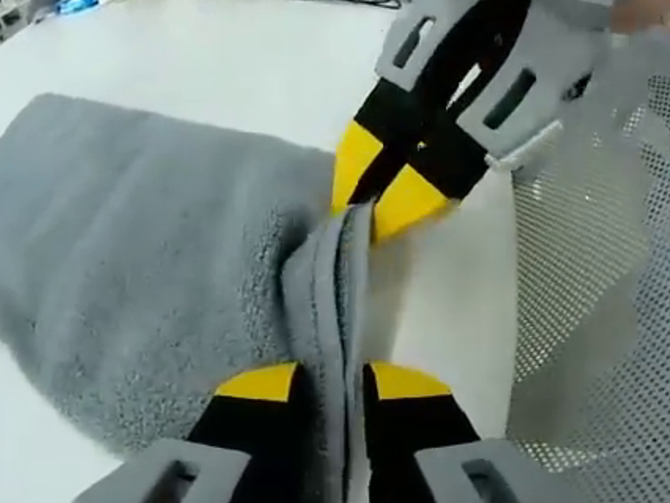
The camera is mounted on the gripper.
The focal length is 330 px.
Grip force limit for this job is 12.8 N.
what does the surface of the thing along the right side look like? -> It's a mesh covered in small holes.
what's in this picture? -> Two grippers with yellow and black tips are holding the edge of a folded grey towel on a white table, with a mesh basket to the right.
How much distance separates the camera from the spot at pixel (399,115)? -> about 12.3 cm
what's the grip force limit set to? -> 12.8 N
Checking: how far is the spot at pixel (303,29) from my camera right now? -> about 33.5 cm
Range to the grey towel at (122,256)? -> about 14.1 cm
